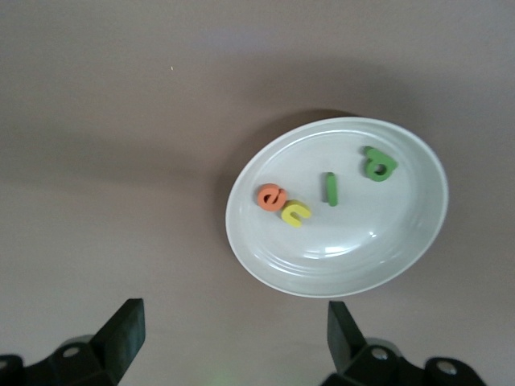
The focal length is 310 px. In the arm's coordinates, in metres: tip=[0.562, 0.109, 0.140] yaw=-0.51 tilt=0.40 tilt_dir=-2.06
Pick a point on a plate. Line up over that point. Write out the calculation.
Plate: at (355, 244)
Spot straight below the gripper: (243, 191)
Gap right in the picture ≈ 0.113 m
Gap up in the picture ≈ -0.075 m
Picture right, in the arm's axes = (cos(yaw), sin(yaw)) = (cos(-0.51), sin(-0.51)) = (0.873, -0.488)
Picture up, in the arm's axes = (-sin(yaw), cos(yaw)) = (0.488, 0.873)
Move = gap right × picture right + gap up × picture up = 0.113 × (0.873, -0.488) + (-0.075) × (0.488, 0.873) = (0.062, -0.121) m
Target = tip + move = (0.562, 0.109) + (0.062, -0.121) = (0.624, -0.012) m
Length of the move = √(0.062² + (-0.121)²) = 0.136 m
Lined up to begin with (within 0.02 m)? 0.136 ≥ 0.02, so no
